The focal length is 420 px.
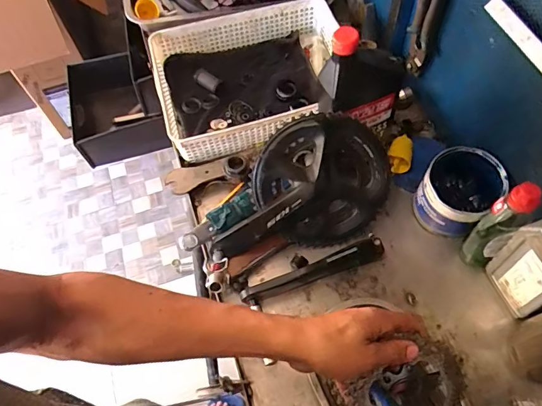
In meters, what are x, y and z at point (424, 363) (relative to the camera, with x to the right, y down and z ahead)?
(0.157, 0.165, 0.426)

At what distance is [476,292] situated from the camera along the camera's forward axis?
57.4 cm

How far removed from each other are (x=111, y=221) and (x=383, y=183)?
1344mm

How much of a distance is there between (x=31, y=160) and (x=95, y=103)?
2.273 ft

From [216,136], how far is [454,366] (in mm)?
447

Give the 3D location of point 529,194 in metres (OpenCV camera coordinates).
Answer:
(0.288, -0.009, 0.463)

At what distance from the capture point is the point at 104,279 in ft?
1.300

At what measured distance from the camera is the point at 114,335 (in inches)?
15.04

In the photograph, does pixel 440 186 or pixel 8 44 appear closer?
pixel 440 186

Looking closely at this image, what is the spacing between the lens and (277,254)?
0.622m

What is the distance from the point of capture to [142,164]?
1.751m

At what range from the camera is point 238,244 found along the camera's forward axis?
1.929ft

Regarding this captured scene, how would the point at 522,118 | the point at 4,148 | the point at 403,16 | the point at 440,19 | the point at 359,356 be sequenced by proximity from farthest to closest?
the point at 4,148 > the point at 403,16 > the point at 440,19 > the point at 522,118 > the point at 359,356

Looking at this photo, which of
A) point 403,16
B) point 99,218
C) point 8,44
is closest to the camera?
point 403,16

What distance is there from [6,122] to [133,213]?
76.8 centimetres

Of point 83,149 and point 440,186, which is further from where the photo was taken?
point 83,149

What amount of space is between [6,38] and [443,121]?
4.380ft

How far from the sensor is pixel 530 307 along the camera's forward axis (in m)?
0.505

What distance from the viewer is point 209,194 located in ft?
2.320

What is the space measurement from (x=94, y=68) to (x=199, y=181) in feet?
2.665

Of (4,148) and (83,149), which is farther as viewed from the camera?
(4,148)

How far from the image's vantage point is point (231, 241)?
1.924 feet

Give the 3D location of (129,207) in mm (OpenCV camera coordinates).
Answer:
(-561, 16, 1671)
